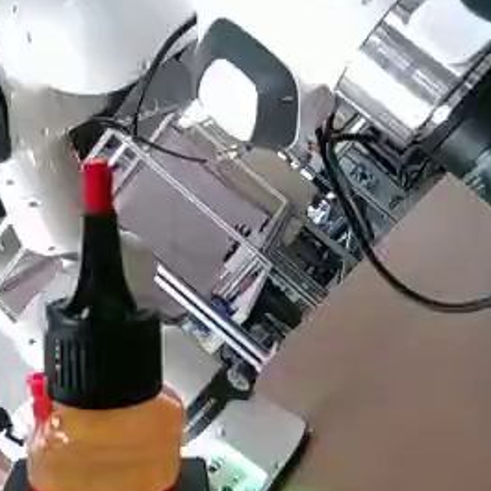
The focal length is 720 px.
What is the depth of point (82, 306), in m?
0.127
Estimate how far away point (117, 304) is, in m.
0.126
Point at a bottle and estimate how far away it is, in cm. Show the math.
Position in the image: (104, 449)
Endpoints: (45, 415), (182, 424)
Span in pixels = √((182 - 45)² + (424 - 415)²) = 137 px
Real span ≈ 2.5 cm
Distance from the camera = focal length · real span / span in pixels = 720 · 2.5 / 137 = 13.1 cm
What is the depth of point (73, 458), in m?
0.122
